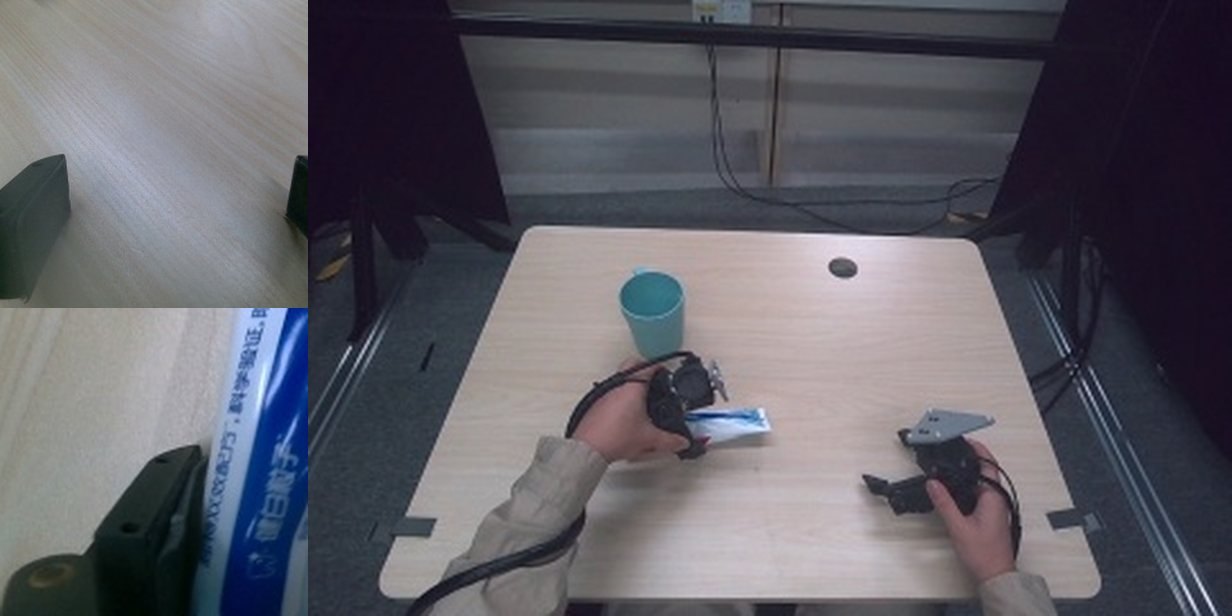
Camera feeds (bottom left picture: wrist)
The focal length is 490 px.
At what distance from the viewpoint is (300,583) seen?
0.07m

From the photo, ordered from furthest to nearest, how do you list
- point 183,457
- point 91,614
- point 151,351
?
point 151,351 → point 183,457 → point 91,614

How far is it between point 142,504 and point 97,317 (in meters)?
0.06

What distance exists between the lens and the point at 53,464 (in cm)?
12.3

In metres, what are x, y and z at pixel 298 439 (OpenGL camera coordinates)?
(0.022, 0.003, -0.072)

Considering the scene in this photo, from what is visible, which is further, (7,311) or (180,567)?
(7,311)

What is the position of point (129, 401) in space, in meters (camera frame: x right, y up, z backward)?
(-0.005, 0.014, -0.116)

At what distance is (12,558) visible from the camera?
5.02 inches

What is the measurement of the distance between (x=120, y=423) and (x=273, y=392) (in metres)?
0.05

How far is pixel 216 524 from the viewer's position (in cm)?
8.1

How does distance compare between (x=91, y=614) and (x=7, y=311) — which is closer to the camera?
(x=91, y=614)

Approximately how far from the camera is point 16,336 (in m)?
0.12

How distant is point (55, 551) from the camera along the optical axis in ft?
0.41

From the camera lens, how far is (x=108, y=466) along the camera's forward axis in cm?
11.9

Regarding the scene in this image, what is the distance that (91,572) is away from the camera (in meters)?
0.07

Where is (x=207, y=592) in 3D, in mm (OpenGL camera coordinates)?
(9, -22, -82)

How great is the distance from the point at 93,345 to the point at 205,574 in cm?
6.1

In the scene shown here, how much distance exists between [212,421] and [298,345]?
0.04 metres

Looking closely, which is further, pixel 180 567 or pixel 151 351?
pixel 151 351

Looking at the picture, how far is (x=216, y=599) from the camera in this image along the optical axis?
0.08 m

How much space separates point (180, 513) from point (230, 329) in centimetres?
4.9

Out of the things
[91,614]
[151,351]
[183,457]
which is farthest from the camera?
[151,351]

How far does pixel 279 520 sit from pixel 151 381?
5.2 cm
